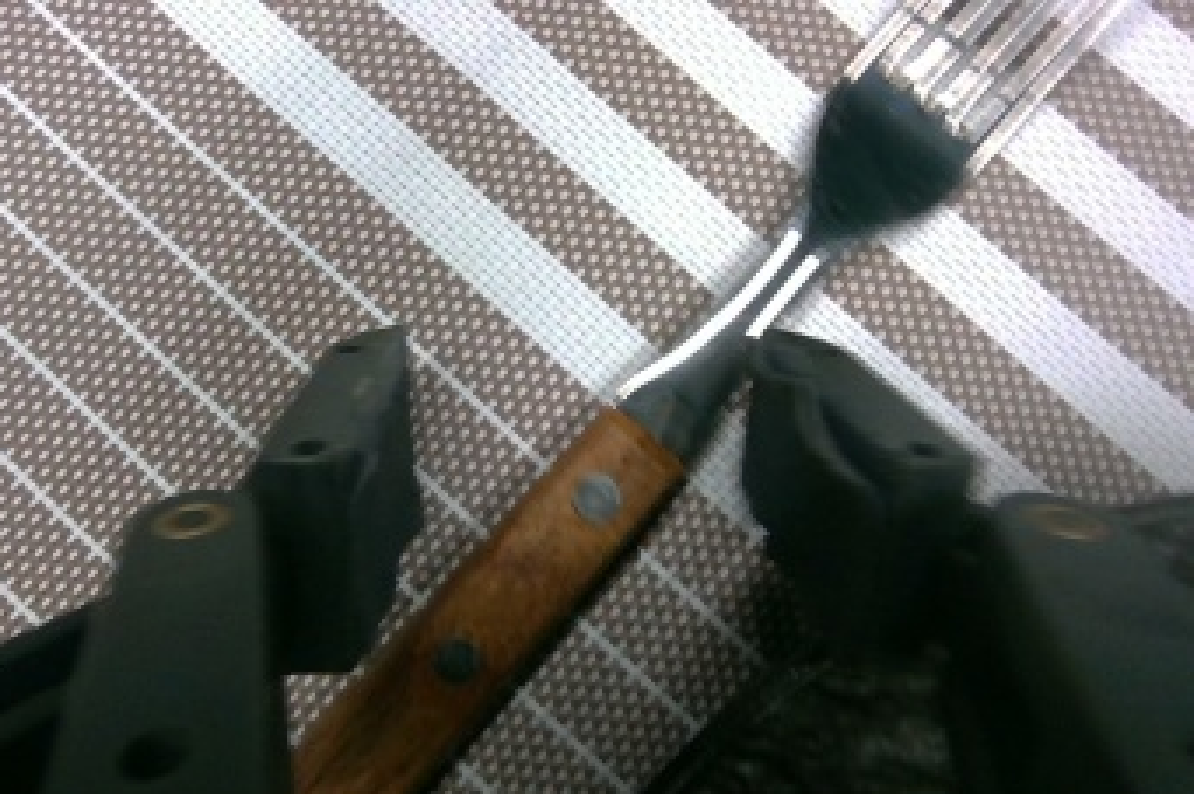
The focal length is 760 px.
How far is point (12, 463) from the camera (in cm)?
10.8
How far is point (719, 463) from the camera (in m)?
0.109
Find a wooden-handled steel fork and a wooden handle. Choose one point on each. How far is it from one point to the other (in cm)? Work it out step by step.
Wooden-handled steel fork: pixel (964, 61), depth ~ 11.5 cm
Wooden handle: pixel (386, 739), depth ~ 9.6 cm
Gap across the image ~ 12.8 cm
Depth gap = 11.5 - 9.6 = 1.9 cm
Total distance = sqrt(gap across the image**2 + depth gap**2) = sqrt(12.8**2 + 1.9**2) = 12.9 cm
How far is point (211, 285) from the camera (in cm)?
11.1
